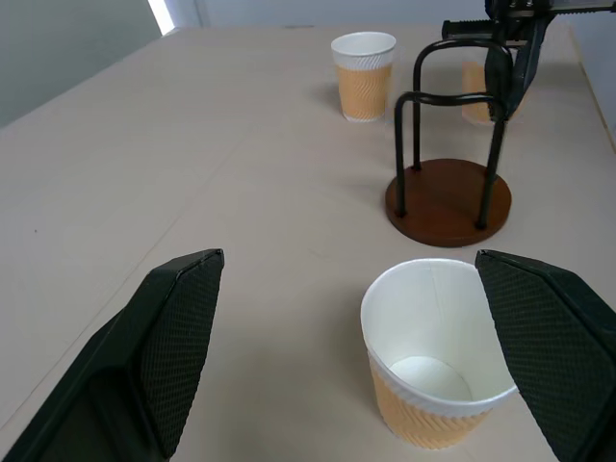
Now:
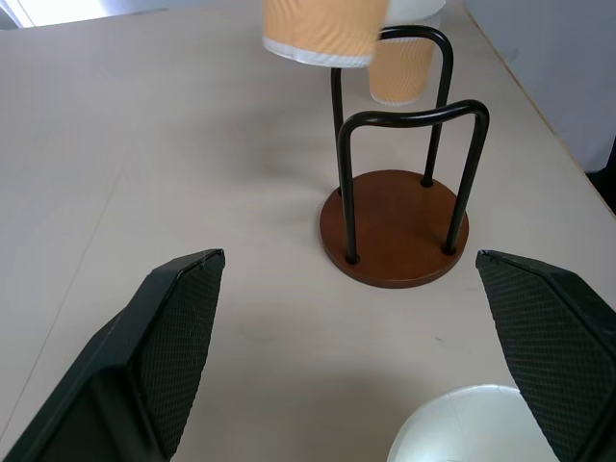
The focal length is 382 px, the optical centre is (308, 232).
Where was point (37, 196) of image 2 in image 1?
[184, 139]
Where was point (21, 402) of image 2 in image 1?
[146, 258]
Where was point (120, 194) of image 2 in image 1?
[242, 148]
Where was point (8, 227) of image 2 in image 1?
[161, 154]
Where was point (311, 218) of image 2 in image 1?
[381, 188]
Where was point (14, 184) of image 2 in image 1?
[172, 128]
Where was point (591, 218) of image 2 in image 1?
out of view
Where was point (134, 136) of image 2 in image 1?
[263, 111]
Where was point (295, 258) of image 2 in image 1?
[360, 215]
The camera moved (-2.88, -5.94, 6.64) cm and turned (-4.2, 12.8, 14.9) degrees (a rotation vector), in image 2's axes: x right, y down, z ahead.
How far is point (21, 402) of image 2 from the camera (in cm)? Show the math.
Match in image 1: (146, 258)
Lens distortion: small
With the camera's turn undone = (146, 258) rotated by (4.2, -12.8, -14.9) degrees = (46, 289)
Disparity in y = 289 - 402 = -113 px
Pixels from centre = 289 - 232 = 57 px
Depth = (focal length × move down - pixels from centre × move ahead) / disparity = (382 × (-5.94) - 57 × 6.64) / (-113) = (-2269.08 - 378.48) / (-113) = -2647.56 / (-113) = 23.4 cm
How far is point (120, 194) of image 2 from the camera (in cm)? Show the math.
Match in image 1: (242, 148)
Lens distortion: small
With the camera's turn undone = (242, 148) rotated by (4.2, -12.8, -14.9) degrees = (122, 144)
Disparity in y = 144 - 194 = -50 px
Pixels from centre = 144 - 232 = -88 px
Depth = (focal length × move down - pixels from centre × move ahead) / disparity = (382 × (-5.94) - (-88) × 6.64) / (-50) = (-2269.08 - (-584.32)) / (-50) = -1684.76 / (-50) = 33.7 cm
